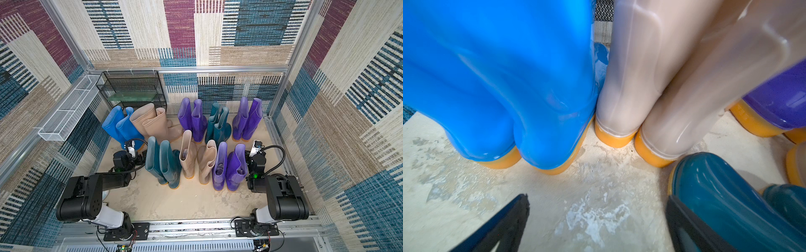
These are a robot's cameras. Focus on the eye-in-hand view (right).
| sensor-to-point column 515, row 221 distance | 8.2 centimeters |
| point column 718, row 108 camera distance | 10.9 centimeters |
| point column 722, row 105 → point column 659, row 24 length | 7.7 centimeters |
| point column 604, row 202 or point column 735, row 159 farther away | Point column 735, row 159 |
| depth of point column 722, row 105 | 10.6 centimeters |
